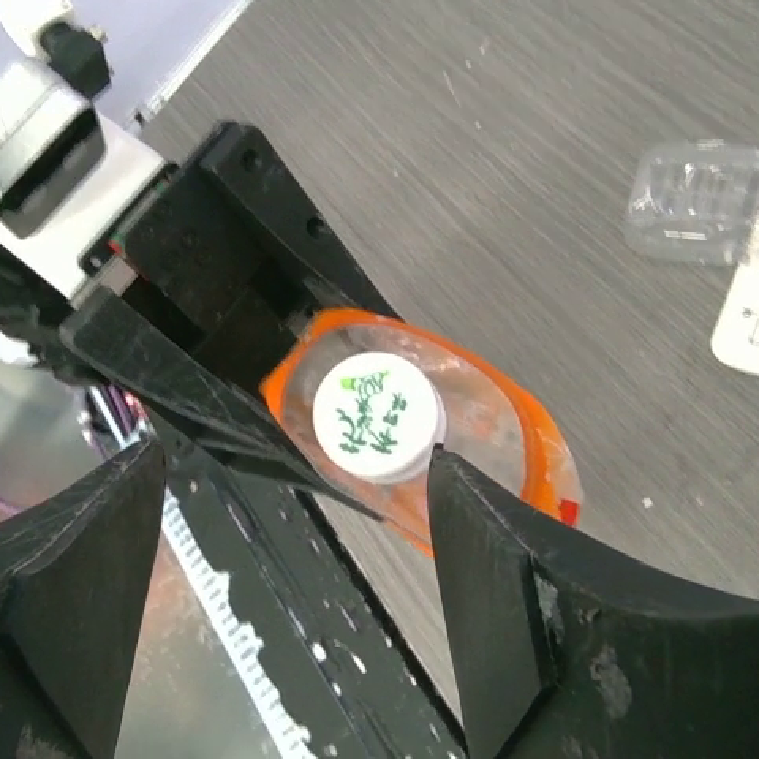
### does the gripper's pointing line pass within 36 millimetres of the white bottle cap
yes

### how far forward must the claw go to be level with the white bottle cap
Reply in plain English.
12 millimetres from the fingertips.

